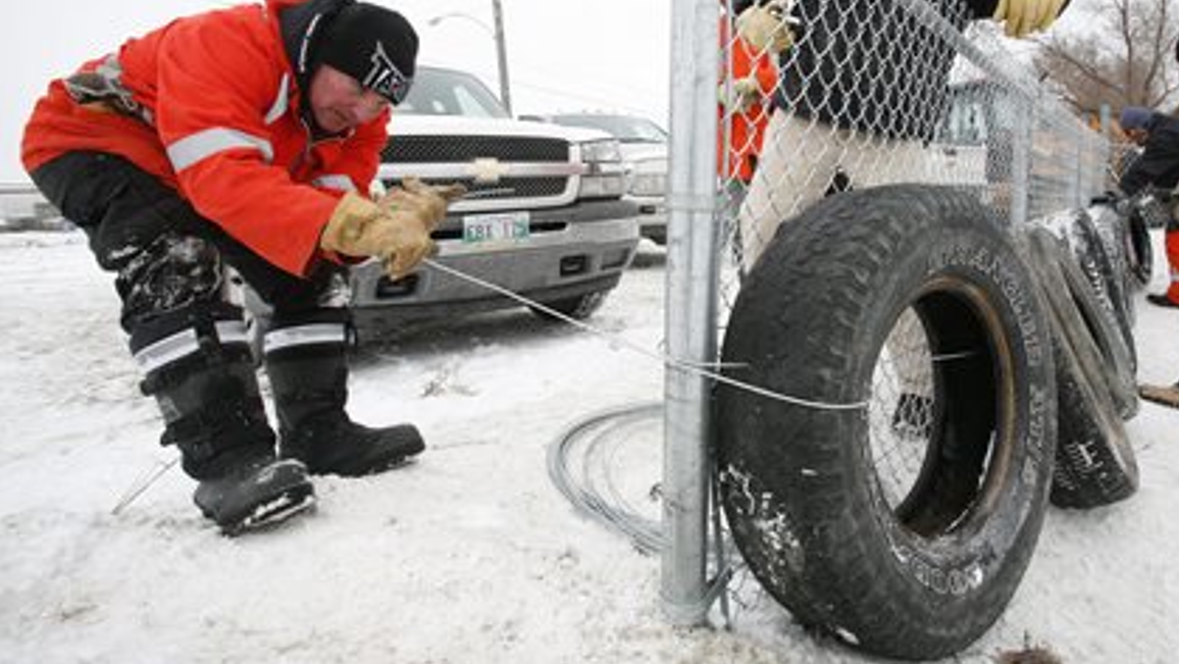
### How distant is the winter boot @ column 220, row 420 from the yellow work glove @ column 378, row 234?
0.59m.

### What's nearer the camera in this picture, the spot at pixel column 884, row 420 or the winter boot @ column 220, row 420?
The winter boot @ column 220, row 420.

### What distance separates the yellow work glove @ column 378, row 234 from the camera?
1.44m.

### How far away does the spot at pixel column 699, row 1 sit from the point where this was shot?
1.12m.

